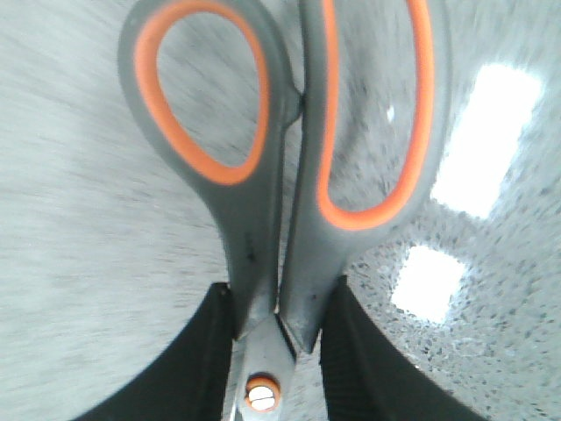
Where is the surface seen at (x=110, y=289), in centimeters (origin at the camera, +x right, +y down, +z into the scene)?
(-8.1, 4.6, 20.6)

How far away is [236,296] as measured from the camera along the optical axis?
0.106 meters

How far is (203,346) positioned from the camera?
82 mm

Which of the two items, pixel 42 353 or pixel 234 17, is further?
pixel 42 353

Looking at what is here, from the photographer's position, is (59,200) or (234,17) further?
(59,200)

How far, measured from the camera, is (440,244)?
0.577 feet

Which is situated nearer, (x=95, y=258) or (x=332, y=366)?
(x=332, y=366)

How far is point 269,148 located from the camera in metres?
0.100

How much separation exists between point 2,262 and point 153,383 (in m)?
0.185

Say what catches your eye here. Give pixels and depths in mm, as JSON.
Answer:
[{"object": "scissors", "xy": [280, 176], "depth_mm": 103}]

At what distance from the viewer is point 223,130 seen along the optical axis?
183mm

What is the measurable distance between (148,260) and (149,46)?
124 millimetres

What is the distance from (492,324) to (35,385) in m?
0.222

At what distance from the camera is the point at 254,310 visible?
0.110m

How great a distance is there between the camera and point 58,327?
215 millimetres

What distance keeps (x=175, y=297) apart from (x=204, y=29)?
118 millimetres

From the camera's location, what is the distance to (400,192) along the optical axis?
11.1 cm

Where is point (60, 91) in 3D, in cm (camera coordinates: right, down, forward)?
(-9.6, -4.4, 19.1)
